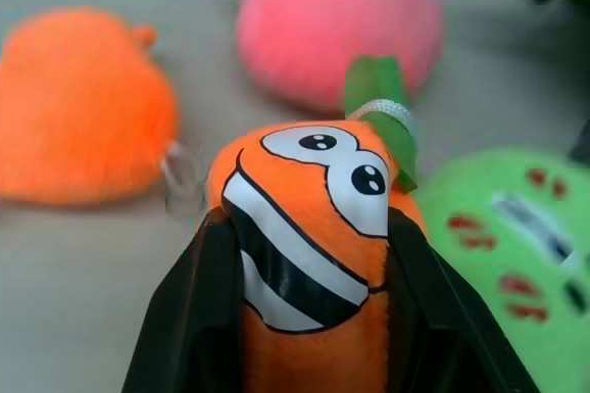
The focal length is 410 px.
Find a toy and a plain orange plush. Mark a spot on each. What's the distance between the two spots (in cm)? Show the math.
Toy: pixel (318, 8), depth ≈ 16.7 cm
Plain orange plush: pixel (64, 120), depth ≈ 14.7 cm
Offset across the image ≈ 10.8 cm
Depth offset = 16.7 − 14.7 = 2.0 cm
Straight-line distance = √(offset across the image² + depth offset²) = √(10.8² + 2.0²) = 11.0 cm
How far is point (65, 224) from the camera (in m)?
0.163
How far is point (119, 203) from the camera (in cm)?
16.8
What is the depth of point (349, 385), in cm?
7.4
